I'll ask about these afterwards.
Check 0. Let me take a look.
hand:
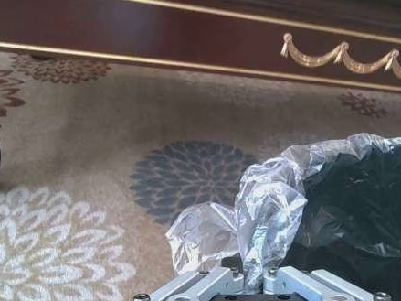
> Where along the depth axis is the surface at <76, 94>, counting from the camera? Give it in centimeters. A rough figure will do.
Approximately 109cm.
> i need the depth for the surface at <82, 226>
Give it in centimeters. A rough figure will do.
70cm or so.
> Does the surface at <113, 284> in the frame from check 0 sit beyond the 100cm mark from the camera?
No.
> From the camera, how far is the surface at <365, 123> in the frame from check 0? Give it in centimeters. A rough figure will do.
I'd say 125cm.
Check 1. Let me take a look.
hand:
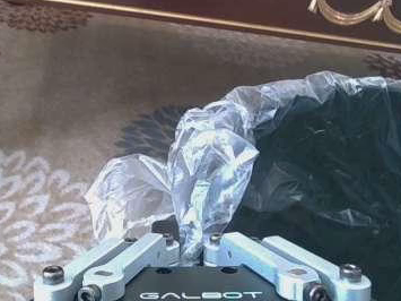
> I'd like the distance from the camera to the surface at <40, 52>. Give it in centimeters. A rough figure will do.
It's 102cm away.
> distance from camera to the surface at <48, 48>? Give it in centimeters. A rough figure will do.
It's about 105cm away.
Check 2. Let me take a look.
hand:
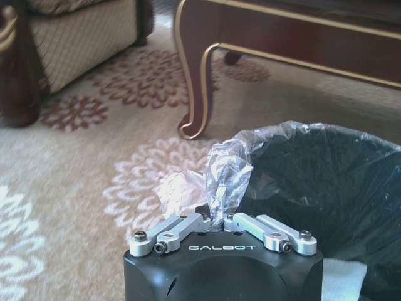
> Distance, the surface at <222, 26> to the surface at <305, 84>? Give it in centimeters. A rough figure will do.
81cm
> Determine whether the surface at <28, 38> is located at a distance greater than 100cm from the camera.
No.
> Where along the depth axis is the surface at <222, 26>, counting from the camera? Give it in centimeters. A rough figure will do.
Depth: 55cm.
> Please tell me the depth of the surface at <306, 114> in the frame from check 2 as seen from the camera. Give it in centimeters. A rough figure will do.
It's roughly 100cm from the lens.
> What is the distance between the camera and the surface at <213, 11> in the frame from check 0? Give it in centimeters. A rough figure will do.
The surface at <213, 11> in the frame from check 0 sits about 56cm away.
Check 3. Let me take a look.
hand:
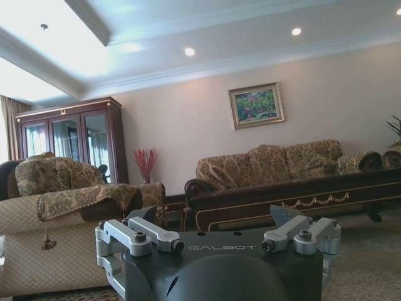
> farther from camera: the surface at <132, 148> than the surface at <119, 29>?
Yes.
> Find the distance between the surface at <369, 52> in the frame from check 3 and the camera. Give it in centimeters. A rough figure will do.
It's roughly 361cm from the lens.
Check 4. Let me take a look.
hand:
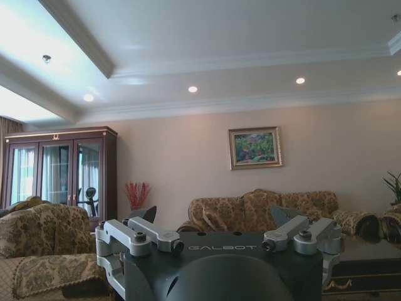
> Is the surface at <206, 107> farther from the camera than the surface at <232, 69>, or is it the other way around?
I'd go with the surface at <206, 107>.
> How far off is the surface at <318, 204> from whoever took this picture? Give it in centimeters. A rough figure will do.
It's roughly 315cm from the lens.
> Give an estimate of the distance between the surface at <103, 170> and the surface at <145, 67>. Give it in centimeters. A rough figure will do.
Straight line: 145cm.
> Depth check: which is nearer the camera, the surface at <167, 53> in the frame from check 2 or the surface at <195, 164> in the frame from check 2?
Pretty sure it's the surface at <195, 164> in the frame from check 2.
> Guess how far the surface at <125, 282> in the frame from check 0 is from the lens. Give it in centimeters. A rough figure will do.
Close to 61cm.
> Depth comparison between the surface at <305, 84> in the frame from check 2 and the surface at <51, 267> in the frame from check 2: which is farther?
I think the surface at <305, 84> in the frame from check 2.
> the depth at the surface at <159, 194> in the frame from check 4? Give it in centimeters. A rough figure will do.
About 359cm.
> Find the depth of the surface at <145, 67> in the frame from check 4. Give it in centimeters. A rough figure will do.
I'd estimate 290cm.
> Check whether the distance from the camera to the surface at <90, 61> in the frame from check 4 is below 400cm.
Yes.
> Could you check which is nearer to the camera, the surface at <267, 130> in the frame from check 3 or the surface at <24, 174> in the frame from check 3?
Looks like the surface at <24, 174> in the frame from check 3.
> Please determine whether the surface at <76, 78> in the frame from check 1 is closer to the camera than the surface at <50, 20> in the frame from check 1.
Yes.
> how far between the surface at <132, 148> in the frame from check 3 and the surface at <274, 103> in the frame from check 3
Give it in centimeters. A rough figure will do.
The distance is about 223cm.
